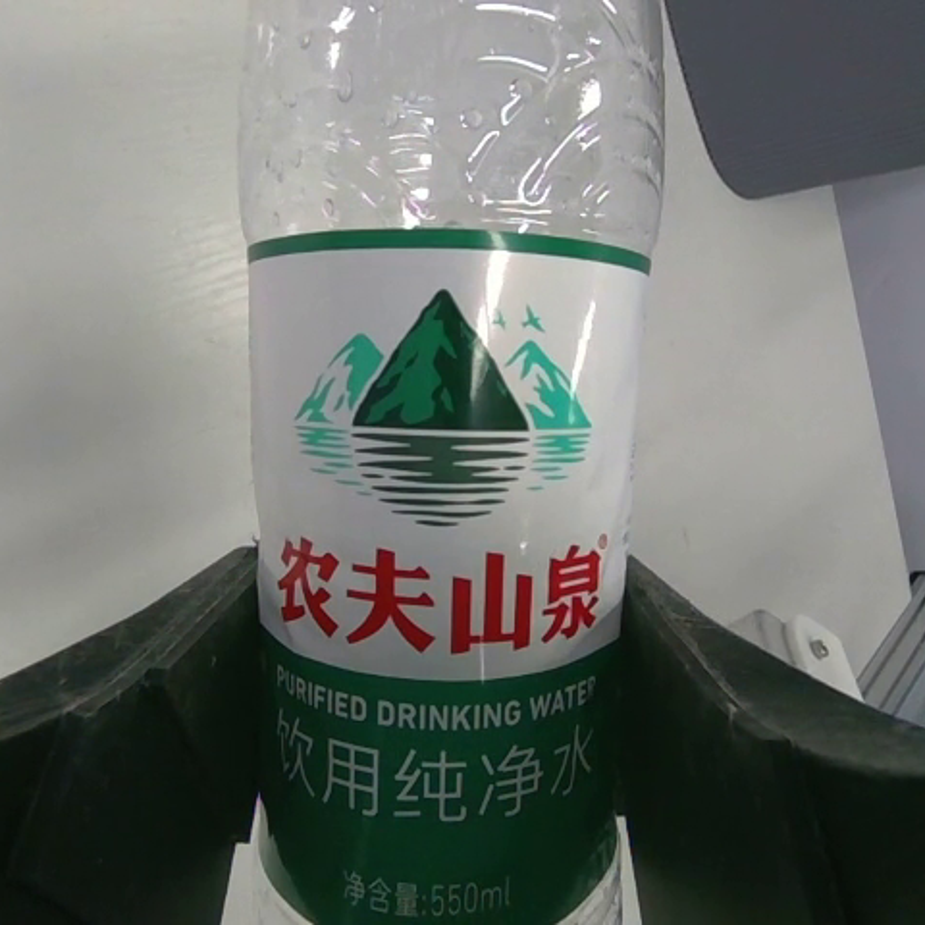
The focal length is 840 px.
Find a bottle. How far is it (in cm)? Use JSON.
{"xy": [453, 116], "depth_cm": 10.0}
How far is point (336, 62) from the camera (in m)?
0.102
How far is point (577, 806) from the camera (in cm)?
11.4
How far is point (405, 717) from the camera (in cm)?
10.4
